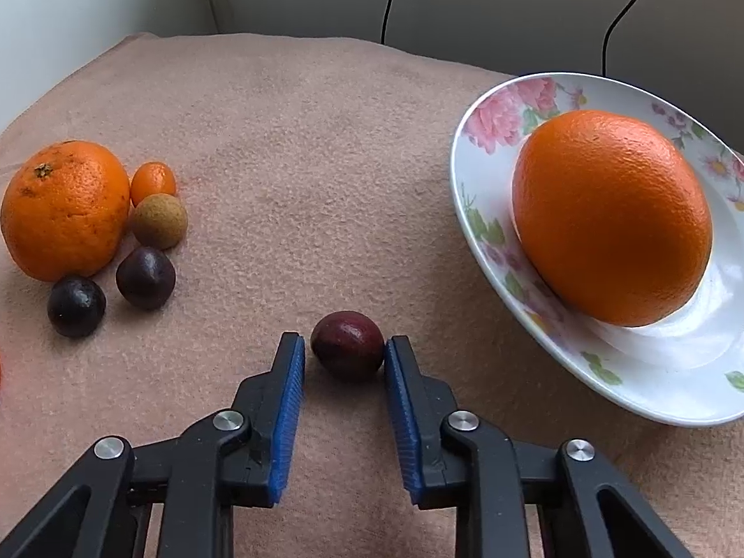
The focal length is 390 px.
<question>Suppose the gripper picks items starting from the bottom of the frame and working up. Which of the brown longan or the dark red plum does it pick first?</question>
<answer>the dark red plum</answer>
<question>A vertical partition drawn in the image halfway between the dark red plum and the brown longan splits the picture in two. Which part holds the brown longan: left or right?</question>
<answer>left</answer>
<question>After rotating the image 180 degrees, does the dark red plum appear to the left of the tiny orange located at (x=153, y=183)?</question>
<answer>yes</answer>
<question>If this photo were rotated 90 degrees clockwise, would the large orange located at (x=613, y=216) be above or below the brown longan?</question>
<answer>below</answer>
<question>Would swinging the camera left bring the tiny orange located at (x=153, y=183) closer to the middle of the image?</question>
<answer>yes</answer>
